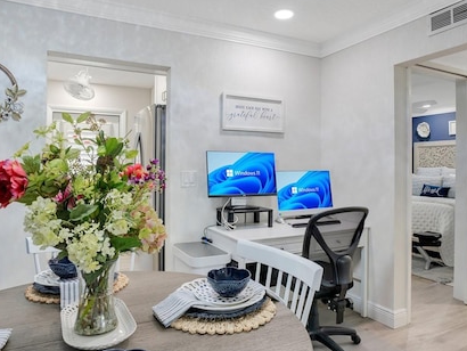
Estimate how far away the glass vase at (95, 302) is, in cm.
101.0
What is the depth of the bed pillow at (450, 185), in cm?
590.2
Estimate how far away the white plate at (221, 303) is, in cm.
117.2
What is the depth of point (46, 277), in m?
1.40
